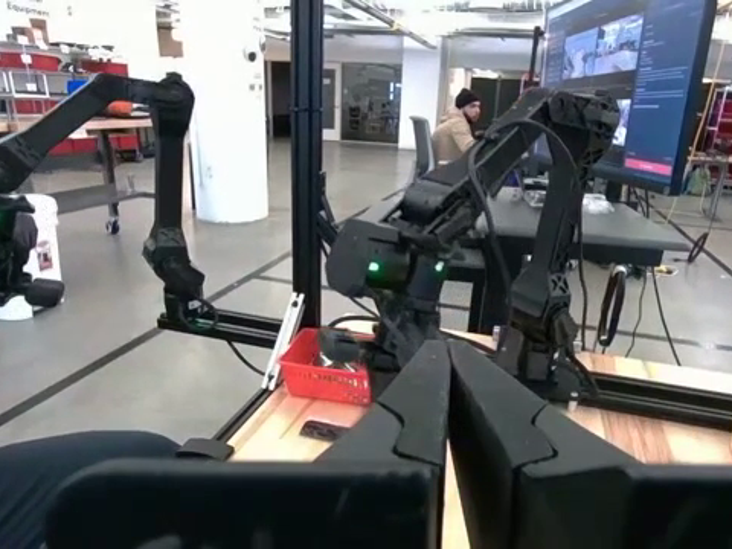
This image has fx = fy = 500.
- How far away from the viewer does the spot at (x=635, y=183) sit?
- The camera is 943 mm from the spot at (x=635, y=183).
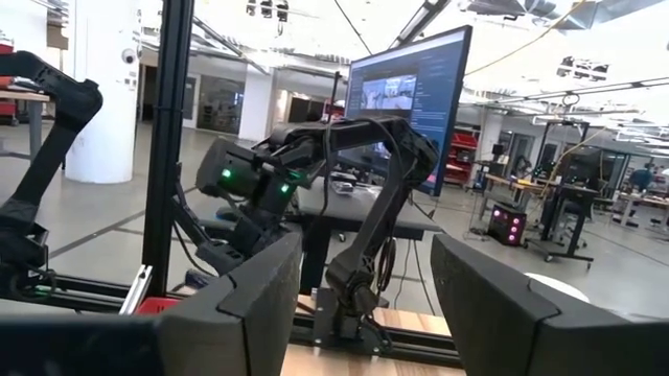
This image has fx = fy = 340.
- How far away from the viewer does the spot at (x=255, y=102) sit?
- The camera is 5122 mm from the spot at (x=255, y=102).
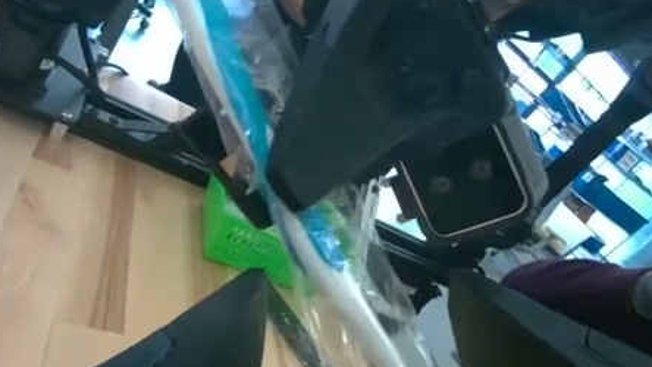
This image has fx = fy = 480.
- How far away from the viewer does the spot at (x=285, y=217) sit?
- The camera is 104 mm from the spot at (x=285, y=217).
